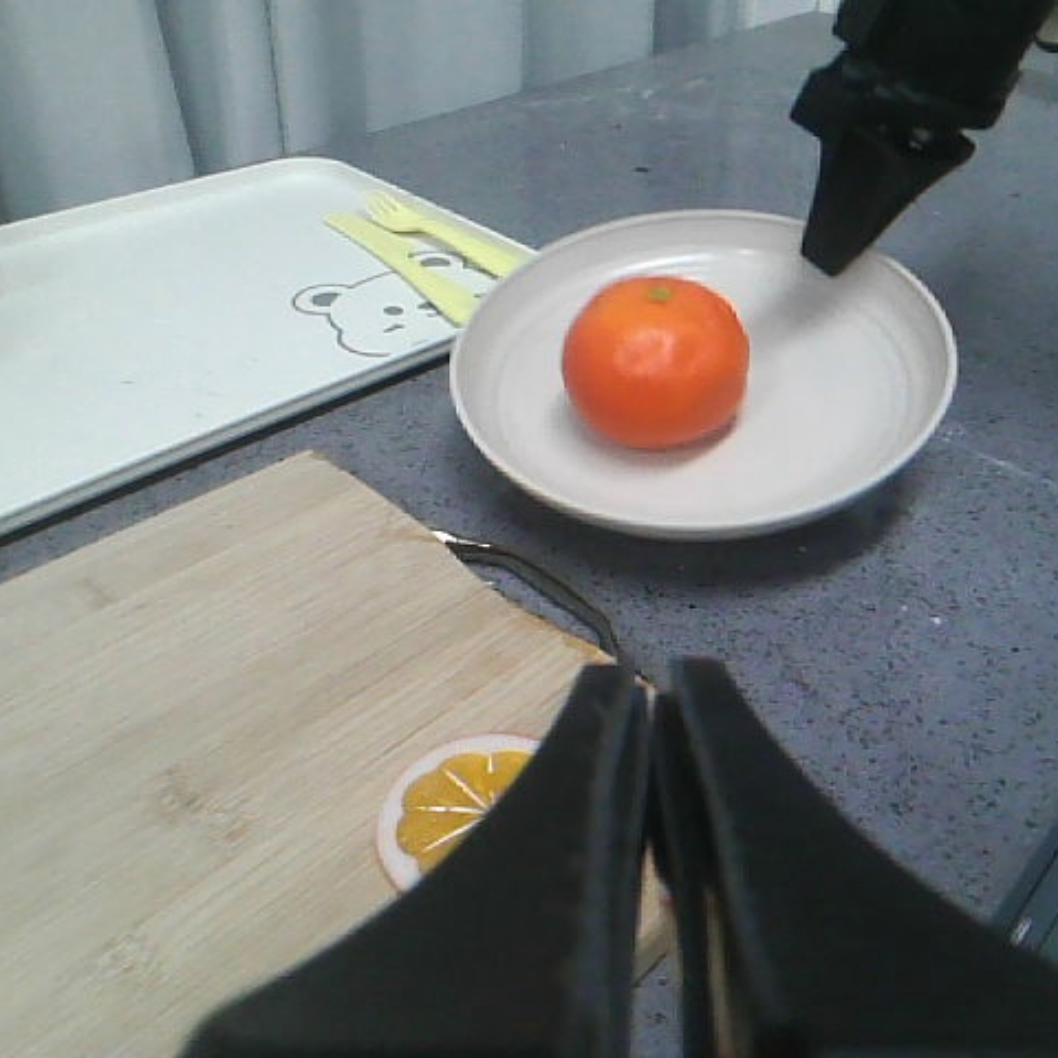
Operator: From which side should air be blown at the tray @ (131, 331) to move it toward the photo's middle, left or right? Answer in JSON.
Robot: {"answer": "left"}
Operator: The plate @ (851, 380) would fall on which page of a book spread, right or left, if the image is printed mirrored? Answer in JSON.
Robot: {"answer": "left"}
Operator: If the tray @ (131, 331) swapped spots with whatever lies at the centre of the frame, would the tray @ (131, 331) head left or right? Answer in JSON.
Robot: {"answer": "right"}
